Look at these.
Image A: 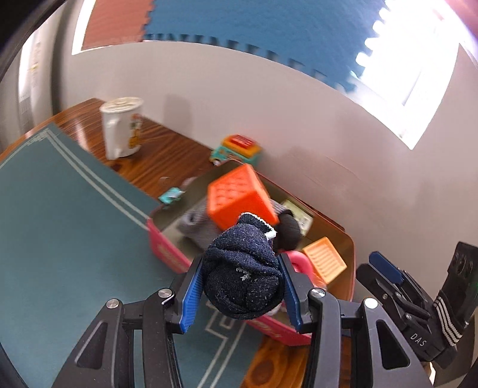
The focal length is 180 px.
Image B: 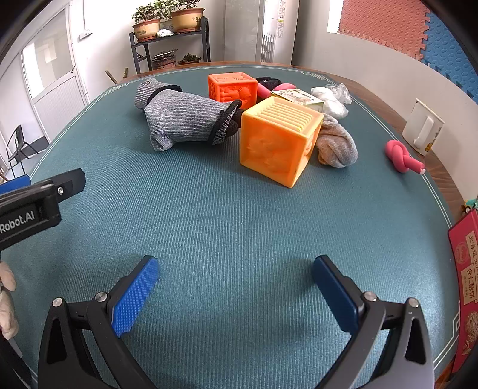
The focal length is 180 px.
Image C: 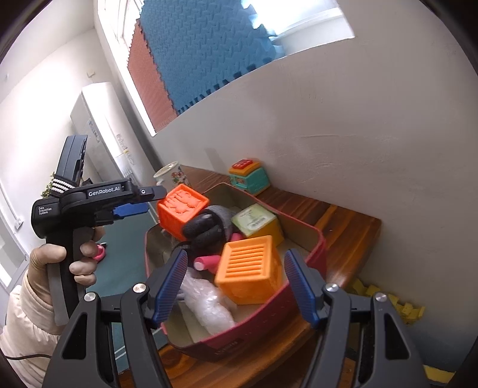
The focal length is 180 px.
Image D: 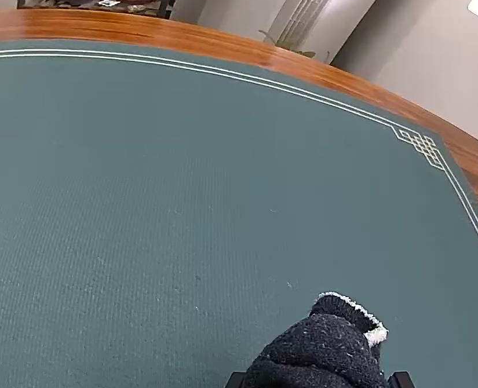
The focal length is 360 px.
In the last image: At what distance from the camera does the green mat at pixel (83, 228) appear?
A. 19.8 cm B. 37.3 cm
A. 19.8 cm
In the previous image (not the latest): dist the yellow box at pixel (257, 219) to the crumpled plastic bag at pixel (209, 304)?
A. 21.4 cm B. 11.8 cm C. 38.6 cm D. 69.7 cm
B. 11.8 cm
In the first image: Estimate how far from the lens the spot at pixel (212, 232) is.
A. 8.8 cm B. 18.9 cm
B. 18.9 cm
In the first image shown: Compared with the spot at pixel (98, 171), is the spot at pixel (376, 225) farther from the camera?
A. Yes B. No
A. Yes
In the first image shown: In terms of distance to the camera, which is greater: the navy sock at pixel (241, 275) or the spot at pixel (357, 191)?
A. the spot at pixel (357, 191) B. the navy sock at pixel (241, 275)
A. the spot at pixel (357, 191)
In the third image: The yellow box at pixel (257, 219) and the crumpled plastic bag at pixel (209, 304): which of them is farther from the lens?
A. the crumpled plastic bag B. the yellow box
B. the yellow box
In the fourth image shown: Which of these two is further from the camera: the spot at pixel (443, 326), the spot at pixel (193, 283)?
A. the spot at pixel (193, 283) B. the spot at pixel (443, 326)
B. the spot at pixel (443, 326)
